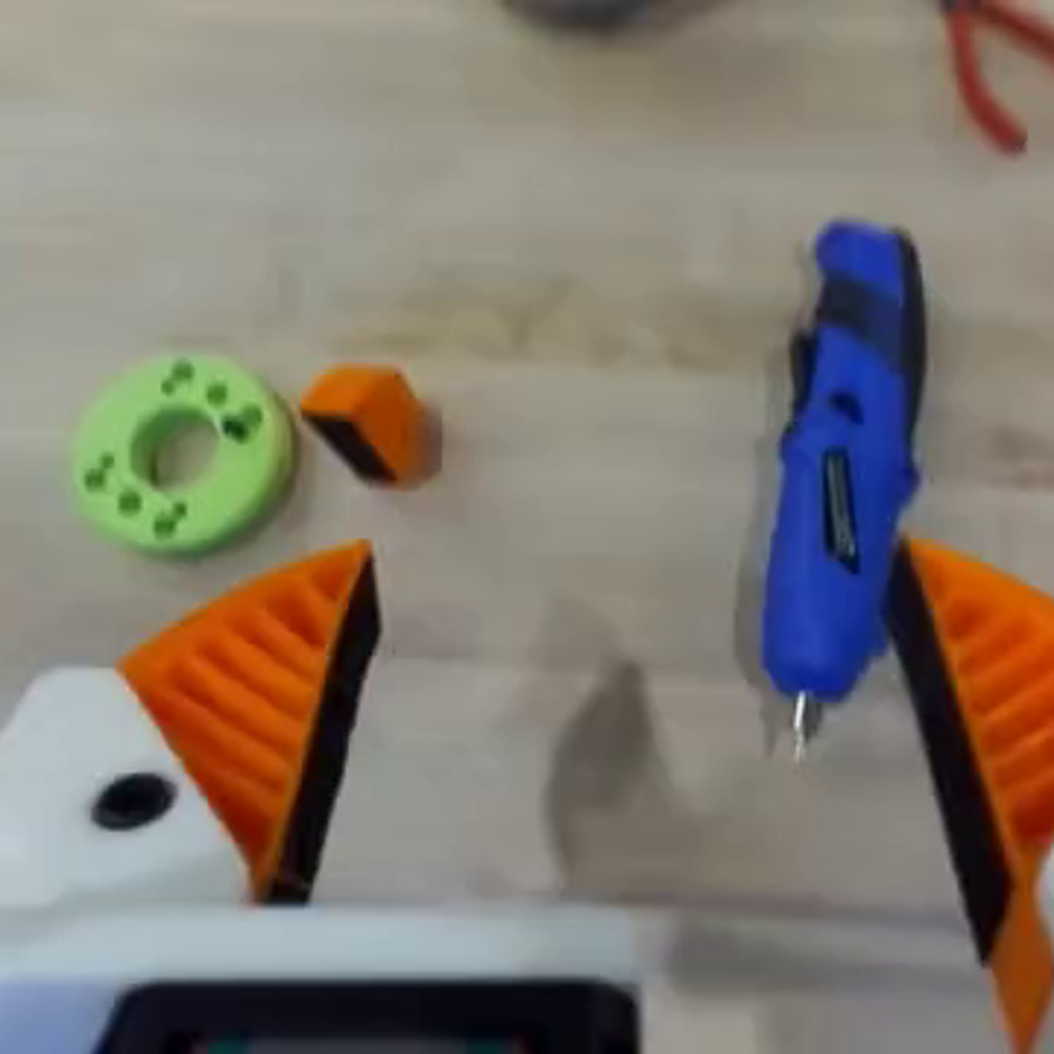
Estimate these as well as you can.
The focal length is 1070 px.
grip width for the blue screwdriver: 50 millimeters
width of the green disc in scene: 91 millimeters
